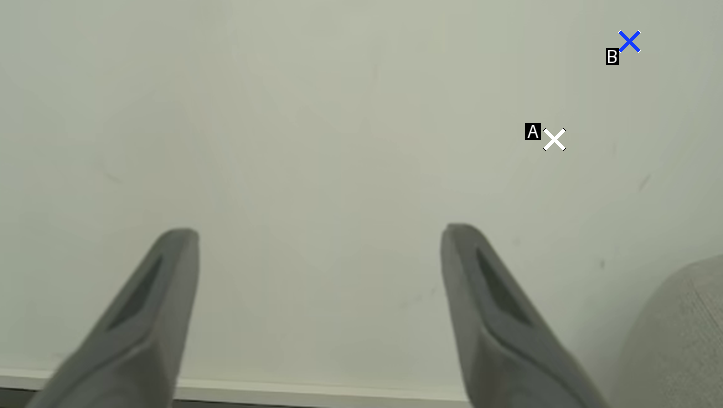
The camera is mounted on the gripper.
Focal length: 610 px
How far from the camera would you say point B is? 0.561 m
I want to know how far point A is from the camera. 0.602 m
